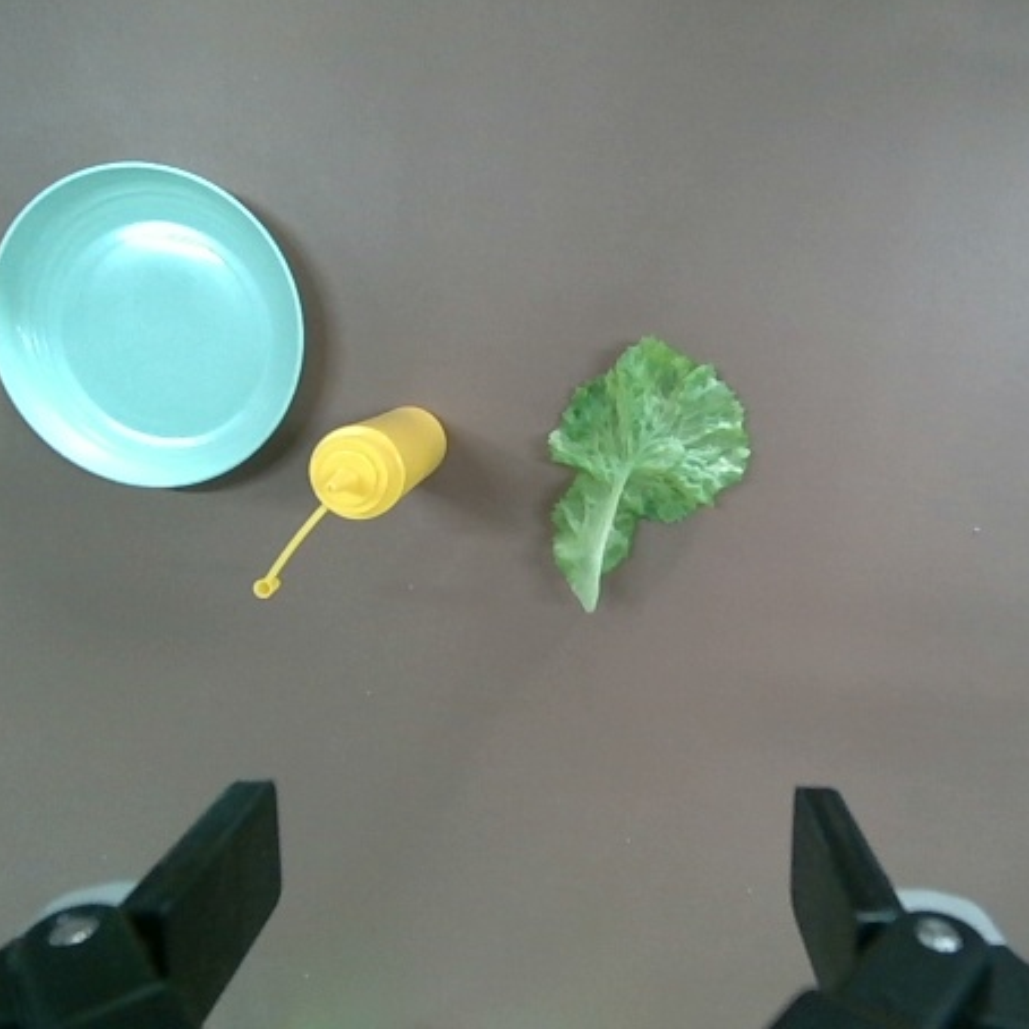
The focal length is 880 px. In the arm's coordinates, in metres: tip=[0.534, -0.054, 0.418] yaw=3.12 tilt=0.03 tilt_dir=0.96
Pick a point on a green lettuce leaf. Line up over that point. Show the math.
Green lettuce leaf: pixel (653, 434)
Where the gripper would land: (591, 491)
Gap right in the picture: about 0.040 m
Gap up in the picture: about 0.037 m
Picture right, in the arm's axes = (cos(yaw), sin(yaw)) = (cos(3.12), sin(3.12)) = (-1.000, 0.022)
Picture up, in the arm's axes = (-sin(yaw), cos(yaw)) = (-0.022, -1.000)
Move = gap right * picture right + gap up * picture up = 0.040 * (-1.000, 0.022) + 0.037 * (-0.022, -1.000) = (-0.041, -0.036) m
Target = tip + move = (0.534, -0.054) + (-0.041, -0.036) = (0.493, -0.090) m
Length of the move = sqrt((-0.041)^2 + (-0.036)^2) = 0.055 m
Already lined up (within 0.02 m)? 0.055 >= 0.02, so no
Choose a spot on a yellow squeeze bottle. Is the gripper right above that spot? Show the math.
Yellow squeeze bottle: pixel (366, 463)
Where the gripper would land: (591, 491)
Gap right in the picture: about -0.107 m
Gap up in the picture: about 0.035 m
Picture right, in the arm's axes = (cos(yaw), sin(yaw)) = (cos(3.12), sin(3.12)) = (-1.000, 0.022)
Picture up, in the arm's axes = (-sin(yaw), cos(yaw)) = (-0.022, -1.000)
Move = gap right * picture right + gap up * picture up = -0.107 * (-1.000, 0.022) + 0.035 * (-0.022, -1.000) = (0.106, -0.037) m
Target = tip + move = (0.534, -0.054) + (0.106, -0.037) = (0.640, -0.091) m
Length of the move = sqrt(0.106^2 + (-0.037)^2) = 0.112 m
Lined up (within 0.02 m)? 0.112 >= 0.02, so no
